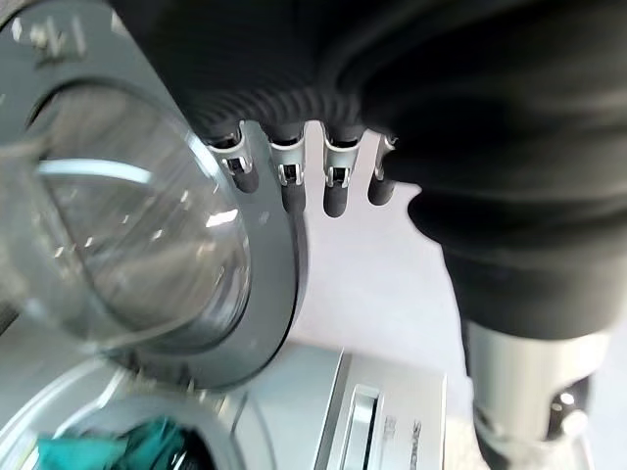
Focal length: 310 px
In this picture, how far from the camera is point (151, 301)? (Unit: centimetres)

roughly 36.7 cm

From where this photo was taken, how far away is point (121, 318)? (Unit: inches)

roughly 15.0 in

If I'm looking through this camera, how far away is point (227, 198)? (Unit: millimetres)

roughly 293 mm

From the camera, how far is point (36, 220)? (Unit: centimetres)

roughly 33.9 cm

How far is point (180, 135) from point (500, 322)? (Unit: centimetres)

roughly 29.9 cm

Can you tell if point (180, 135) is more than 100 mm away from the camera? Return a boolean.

true

